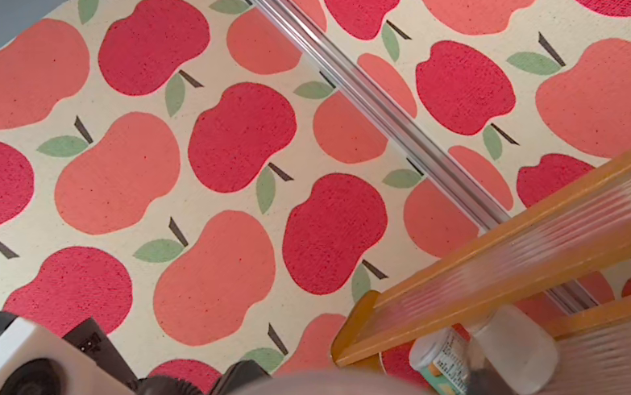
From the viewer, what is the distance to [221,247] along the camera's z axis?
84.3cm

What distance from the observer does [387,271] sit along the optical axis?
2.912ft

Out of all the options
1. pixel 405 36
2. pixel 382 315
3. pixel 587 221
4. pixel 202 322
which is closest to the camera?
pixel 587 221

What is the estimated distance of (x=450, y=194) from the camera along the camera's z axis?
3.024 ft

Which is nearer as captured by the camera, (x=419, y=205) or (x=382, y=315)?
(x=382, y=315)

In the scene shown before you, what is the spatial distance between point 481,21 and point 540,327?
33.0 cm

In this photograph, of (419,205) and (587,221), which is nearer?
(587,221)

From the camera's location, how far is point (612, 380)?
0.514 m

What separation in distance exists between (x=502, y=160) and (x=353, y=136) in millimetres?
246

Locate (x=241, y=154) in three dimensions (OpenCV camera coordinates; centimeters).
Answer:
(-11.9, -7.0, 87.5)

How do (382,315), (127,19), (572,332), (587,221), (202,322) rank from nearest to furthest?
(587,221), (572,332), (382,315), (202,322), (127,19)

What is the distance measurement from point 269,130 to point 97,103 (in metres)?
0.275

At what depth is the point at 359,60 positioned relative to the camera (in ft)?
2.940

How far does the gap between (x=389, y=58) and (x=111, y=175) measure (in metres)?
0.460

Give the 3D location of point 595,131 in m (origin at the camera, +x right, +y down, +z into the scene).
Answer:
(0.332, -0.076, 0.637)

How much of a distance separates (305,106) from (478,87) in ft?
0.994

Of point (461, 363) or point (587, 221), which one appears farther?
point (461, 363)

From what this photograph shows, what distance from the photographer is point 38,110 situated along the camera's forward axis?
2.683 feet

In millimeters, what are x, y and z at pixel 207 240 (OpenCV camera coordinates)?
(-162, 54, 839)

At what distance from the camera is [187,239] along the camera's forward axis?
83.4cm

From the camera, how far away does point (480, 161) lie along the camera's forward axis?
2.793 ft

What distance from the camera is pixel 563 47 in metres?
0.581

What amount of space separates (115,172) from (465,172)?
1.828 feet
